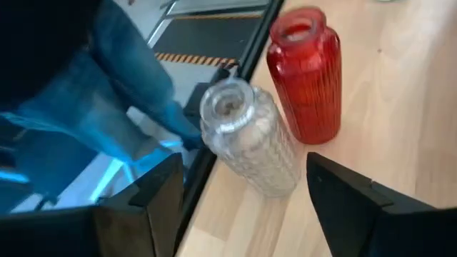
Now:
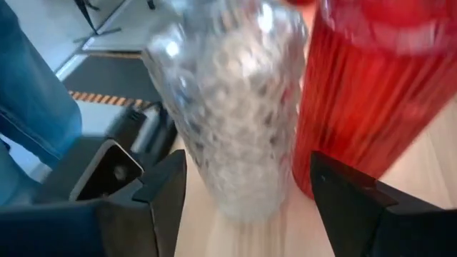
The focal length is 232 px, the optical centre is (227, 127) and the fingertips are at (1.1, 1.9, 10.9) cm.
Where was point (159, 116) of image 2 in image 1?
[237, 71]
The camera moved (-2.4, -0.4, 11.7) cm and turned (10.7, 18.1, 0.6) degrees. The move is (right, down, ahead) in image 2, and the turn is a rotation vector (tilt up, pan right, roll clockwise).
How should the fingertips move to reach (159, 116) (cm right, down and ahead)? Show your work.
Same point in image 1: (237, 71)
Lens distortion: small
Corrected for the turn = (237, 71) rotated by (-10.7, -18.1, -0.6) degrees = (162, 115)
Shift in x = 162 − 159 = 3 px, too small to triangulate
Depth ≈ 20.2 cm
Right of the camera = (x − centre x) × depth / focal length = (159 − 227) × 20.2 / 232 = -5.9 cm
Down from the camera = (y − centre y) × depth / focal length = (116 − 127) × 20.2 / 232 = -1.0 cm
From the fingertips = (right, down, depth) − fingertips = (-5.9, -1.0, 20.2) − (1.1, 1.9, 10.9) = (-7.0, -2.9, 9.3) cm
Would the fingertips close on that exact spot? no
